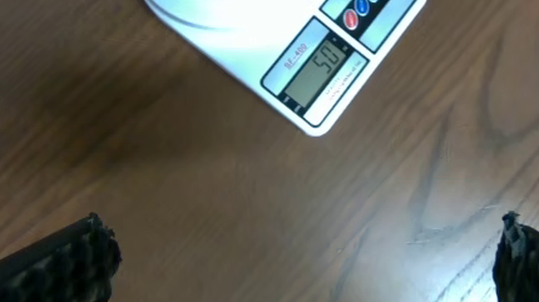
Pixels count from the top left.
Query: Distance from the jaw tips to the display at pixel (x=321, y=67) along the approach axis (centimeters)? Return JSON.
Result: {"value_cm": 21.7}
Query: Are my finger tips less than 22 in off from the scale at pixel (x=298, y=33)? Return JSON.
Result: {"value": true}
